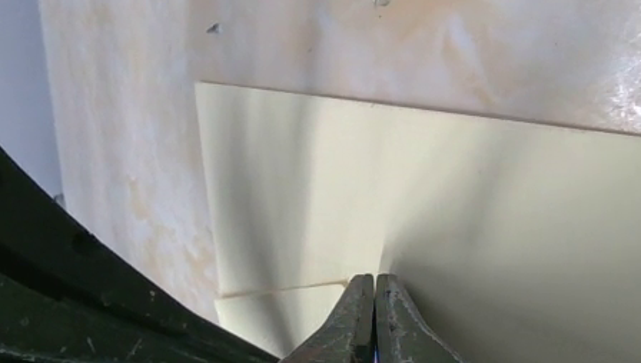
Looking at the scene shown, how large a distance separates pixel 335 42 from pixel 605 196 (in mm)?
85

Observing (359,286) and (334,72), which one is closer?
(359,286)

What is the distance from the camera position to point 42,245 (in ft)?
0.597

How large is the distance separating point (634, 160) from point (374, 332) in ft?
0.169

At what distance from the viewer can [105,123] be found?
0.447 meters

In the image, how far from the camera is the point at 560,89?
9.7cm

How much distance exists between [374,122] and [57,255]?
0.334 feet

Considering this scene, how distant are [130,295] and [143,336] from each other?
0.043ft

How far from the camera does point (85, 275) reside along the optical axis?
18.8cm

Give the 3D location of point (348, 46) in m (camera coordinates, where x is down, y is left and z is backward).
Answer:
(-0.033, -0.007, -0.152)

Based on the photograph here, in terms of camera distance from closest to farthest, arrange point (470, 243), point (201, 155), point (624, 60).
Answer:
point (624, 60)
point (470, 243)
point (201, 155)

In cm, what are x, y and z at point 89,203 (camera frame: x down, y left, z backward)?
(2.0, 20.3, -57.8)

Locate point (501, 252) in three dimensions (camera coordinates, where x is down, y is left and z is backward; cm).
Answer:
(1.4, -3.5, -11.6)

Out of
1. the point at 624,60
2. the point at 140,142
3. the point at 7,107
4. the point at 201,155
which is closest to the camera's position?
the point at 624,60

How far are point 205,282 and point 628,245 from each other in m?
0.233

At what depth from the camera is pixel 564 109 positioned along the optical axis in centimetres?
9.7

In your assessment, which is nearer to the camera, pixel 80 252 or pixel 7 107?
pixel 80 252

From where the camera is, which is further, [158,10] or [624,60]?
[158,10]

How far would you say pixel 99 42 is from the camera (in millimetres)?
409

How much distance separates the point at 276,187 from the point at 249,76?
3.8 centimetres

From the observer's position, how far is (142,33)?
1.045 ft

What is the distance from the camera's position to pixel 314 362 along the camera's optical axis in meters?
0.091

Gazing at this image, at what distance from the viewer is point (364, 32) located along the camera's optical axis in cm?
14.5
